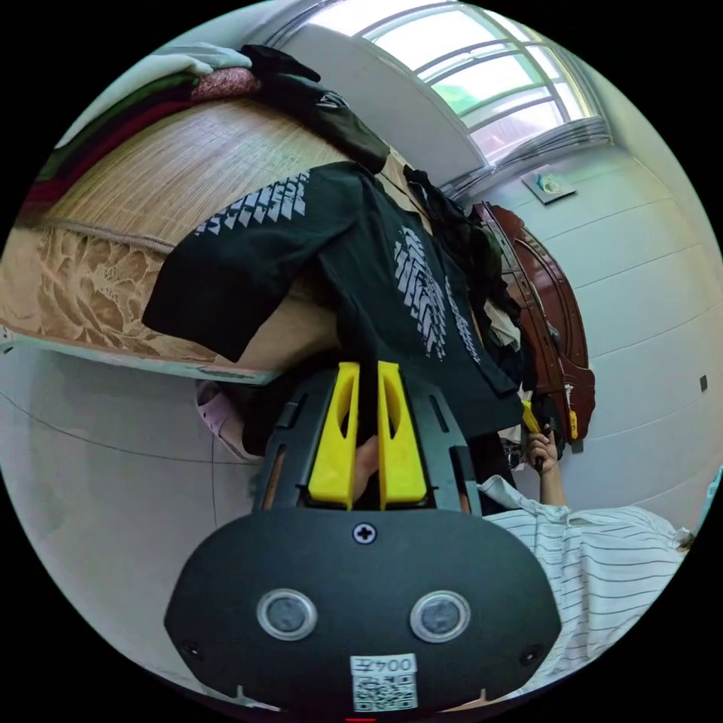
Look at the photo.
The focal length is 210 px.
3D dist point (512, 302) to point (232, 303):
1335 millimeters
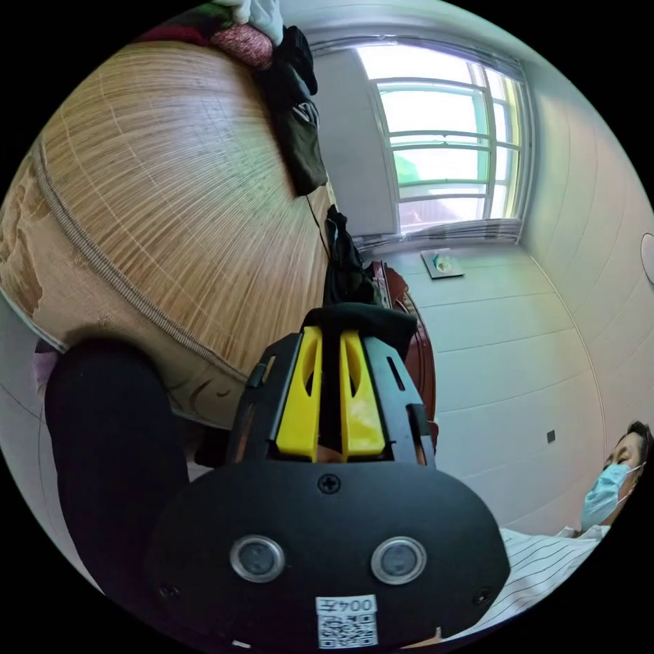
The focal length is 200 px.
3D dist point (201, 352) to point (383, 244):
2719 millimeters
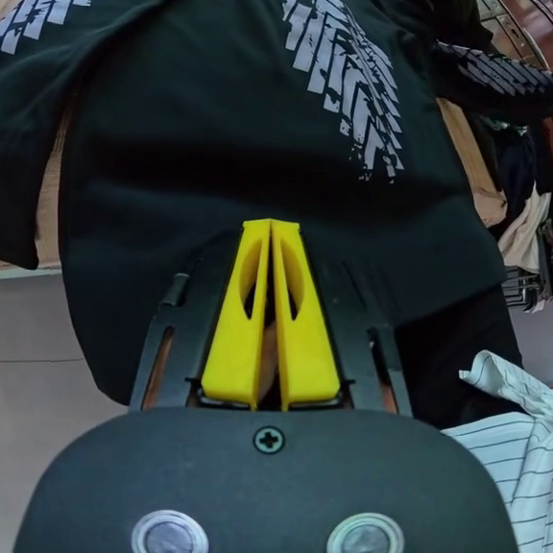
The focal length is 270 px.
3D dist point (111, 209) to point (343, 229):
207 millimeters
